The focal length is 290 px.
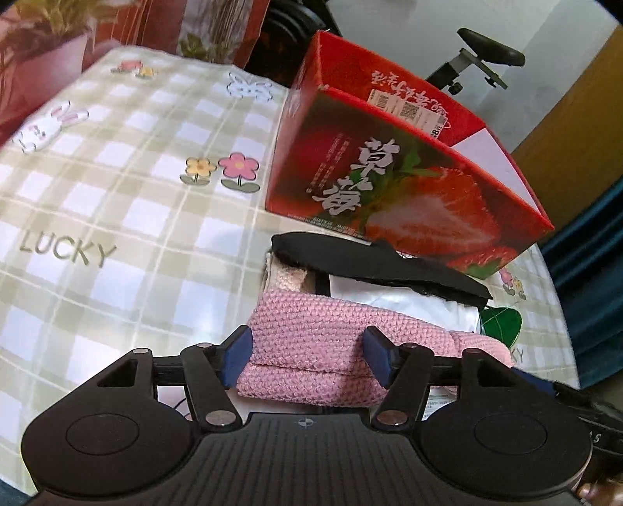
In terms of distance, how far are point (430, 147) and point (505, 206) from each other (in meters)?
0.111

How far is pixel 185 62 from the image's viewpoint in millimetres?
366

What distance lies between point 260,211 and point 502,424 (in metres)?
0.243

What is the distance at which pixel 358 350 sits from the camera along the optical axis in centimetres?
14.5

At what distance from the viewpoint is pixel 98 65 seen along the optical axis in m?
0.287

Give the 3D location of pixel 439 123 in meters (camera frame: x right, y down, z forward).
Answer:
(0.205, -0.218, 0.382)

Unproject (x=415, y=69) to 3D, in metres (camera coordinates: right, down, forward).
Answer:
(0.463, -0.834, 0.977)

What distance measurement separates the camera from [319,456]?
49 millimetres

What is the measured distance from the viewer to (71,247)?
0.557 feet

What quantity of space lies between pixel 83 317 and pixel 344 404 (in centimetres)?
17.7

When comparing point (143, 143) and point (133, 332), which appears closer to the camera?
point (133, 332)

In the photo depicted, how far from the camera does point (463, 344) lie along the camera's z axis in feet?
0.563

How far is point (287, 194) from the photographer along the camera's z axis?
24.3 centimetres

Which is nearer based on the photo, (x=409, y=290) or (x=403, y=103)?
(x=409, y=290)

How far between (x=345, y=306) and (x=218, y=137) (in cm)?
24.2

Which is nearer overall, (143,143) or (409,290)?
(409,290)

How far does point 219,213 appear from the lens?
9.46 inches

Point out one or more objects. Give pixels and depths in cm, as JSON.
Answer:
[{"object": "pink knit", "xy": [311, 343], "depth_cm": 14.3}]
